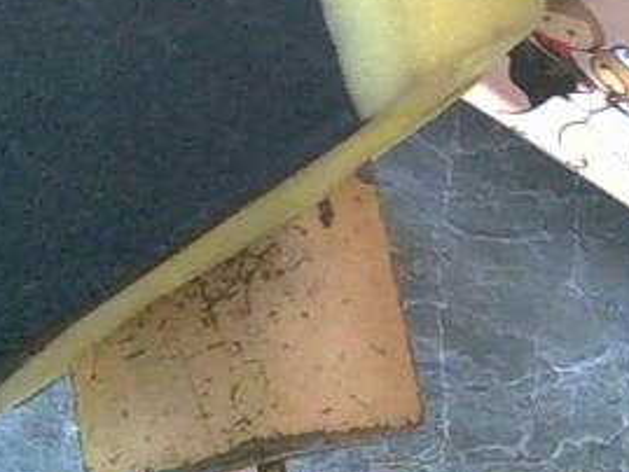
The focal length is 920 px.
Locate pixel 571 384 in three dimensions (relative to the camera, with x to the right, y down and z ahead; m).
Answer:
(0.041, 0.024, 0.149)

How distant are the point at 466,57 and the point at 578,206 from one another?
94 mm

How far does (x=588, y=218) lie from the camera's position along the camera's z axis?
6.08 inches

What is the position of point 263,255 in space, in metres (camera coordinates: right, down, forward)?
(-0.004, 0.002, 0.078)

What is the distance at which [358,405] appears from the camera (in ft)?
0.26

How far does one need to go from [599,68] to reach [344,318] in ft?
0.15

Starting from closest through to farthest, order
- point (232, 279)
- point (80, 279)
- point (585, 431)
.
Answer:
point (80, 279)
point (232, 279)
point (585, 431)

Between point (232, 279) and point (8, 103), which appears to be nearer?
point (8, 103)

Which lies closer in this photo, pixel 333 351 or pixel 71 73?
pixel 71 73

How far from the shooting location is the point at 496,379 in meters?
0.15

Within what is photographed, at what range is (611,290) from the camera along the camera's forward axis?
0.15 metres

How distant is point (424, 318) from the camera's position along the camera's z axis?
0.516 ft

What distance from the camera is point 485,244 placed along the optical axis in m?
0.16

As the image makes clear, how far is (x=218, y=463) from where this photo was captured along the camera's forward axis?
3.03 inches

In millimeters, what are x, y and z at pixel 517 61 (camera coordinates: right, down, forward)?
(26, -22, 117)

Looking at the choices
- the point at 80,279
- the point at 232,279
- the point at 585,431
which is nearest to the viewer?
the point at 80,279

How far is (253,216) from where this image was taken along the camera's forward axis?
0.207 feet

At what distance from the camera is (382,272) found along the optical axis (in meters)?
0.08

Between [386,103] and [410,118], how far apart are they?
0.01 m

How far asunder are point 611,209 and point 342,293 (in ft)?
0.29

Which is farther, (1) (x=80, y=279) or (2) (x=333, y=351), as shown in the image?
(2) (x=333, y=351)

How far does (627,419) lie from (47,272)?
0.382 feet
